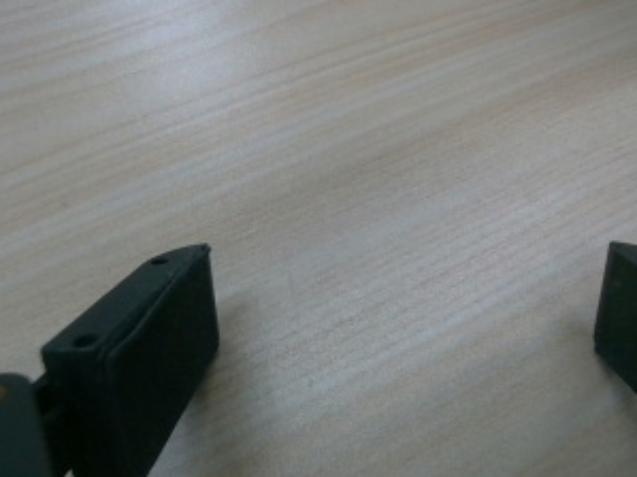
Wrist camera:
(1) how about pixel (x=309, y=228), is it farther than 8 cm from the camera
Write 1 for yes and 0 for no.
Solution: 1
(2) Quick sanity check: pixel (x=433, y=458) more than 21 cm out from the camera? Write 1 for yes and 0 for no.
Solution: 0
(3) I need to know: is pixel (x=518, y=177) over 5 cm from the camera? Write 1 for yes and 0 for no.
Solution: 1
(4) What is the distance between the camera and pixel (x=316, y=179)? Use centimetres. Number only.
Solution: 12.2
(5) Range to pixel (x=589, y=365)? Use centimetres. Number only.
Solution: 9.4
(6) Which object lies further away from the lens, pixel (x=77, y=299) or pixel (x=275, y=45)?
Solution: pixel (x=275, y=45)
(7) How far is it from pixel (x=275, y=45) over to pixel (x=589, y=365)? Use centimetres. Number only.
Solution: 12.5
(8) How far apart are pixel (x=518, y=177) and pixel (x=316, y=179) in real space, point to point? Use centimetres. Number only.
Solution: 5.4
